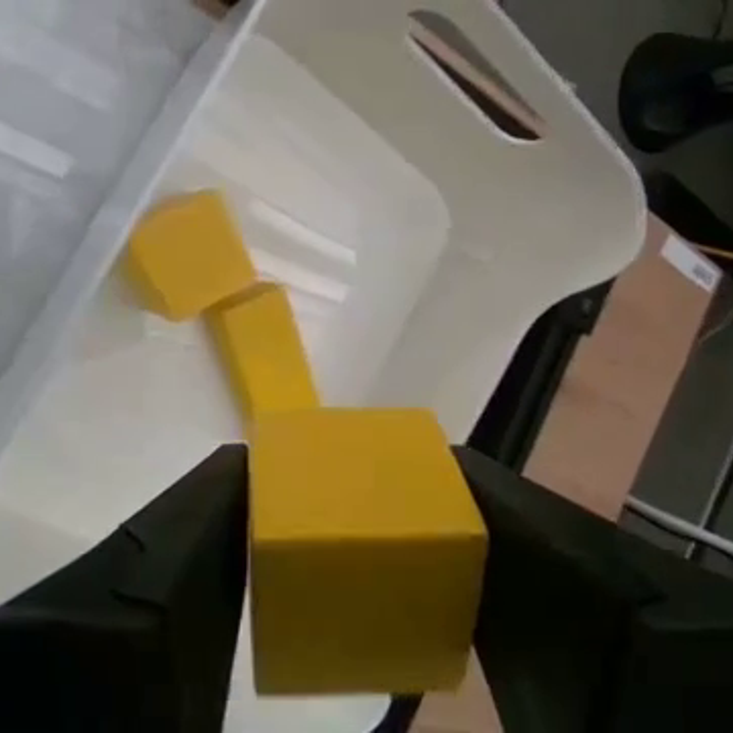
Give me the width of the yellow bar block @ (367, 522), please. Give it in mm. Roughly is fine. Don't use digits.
Twenty-nine millimetres.
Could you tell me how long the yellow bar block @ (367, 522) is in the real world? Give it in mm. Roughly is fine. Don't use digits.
Forty-one millimetres.
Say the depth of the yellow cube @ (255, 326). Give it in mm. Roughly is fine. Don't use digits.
Two hundred twenty-five millimetres.
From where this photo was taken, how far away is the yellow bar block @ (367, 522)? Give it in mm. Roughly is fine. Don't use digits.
Eighty-four millimetres.
